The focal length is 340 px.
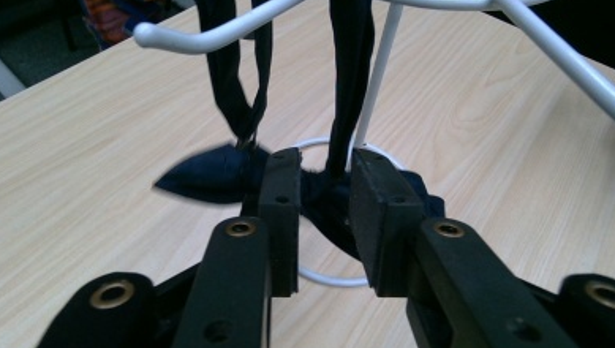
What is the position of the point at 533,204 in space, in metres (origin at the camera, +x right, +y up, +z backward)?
(0.196, -0.027, -0.299)

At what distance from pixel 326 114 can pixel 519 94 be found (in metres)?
0.223

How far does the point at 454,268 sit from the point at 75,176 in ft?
1.005

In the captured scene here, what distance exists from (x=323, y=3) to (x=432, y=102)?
0.208m

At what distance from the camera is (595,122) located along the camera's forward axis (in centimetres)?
36.8

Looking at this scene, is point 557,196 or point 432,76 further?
point 432,76

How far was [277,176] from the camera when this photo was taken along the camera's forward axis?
9.4 centimetres

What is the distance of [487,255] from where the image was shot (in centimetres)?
6.7

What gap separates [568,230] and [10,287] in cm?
42.4

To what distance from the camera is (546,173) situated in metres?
0.322

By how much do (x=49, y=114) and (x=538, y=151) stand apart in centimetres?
46.6

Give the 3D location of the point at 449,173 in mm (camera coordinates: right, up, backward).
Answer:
(128, 1, -311)

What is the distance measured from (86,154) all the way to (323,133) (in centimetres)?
21.0

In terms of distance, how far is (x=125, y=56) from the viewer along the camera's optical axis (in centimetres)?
36.6

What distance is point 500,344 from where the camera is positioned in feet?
0.157

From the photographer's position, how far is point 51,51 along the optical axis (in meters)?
1.286

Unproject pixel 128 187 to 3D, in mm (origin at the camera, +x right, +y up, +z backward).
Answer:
(-146, -11, -275)

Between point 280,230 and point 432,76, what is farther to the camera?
point 432,76

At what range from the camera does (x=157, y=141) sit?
30.4cm

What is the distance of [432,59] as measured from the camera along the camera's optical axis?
40.5 cm

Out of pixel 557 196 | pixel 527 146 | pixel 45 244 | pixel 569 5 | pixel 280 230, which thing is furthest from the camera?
pixel 569 5

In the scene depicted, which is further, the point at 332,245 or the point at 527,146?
the point at 527,146

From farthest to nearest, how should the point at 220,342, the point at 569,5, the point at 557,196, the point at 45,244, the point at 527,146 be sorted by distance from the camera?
the point at 569,5 > the point at 527,146 > the point at 557,196 > the point at 45,244 > the point at 220,342
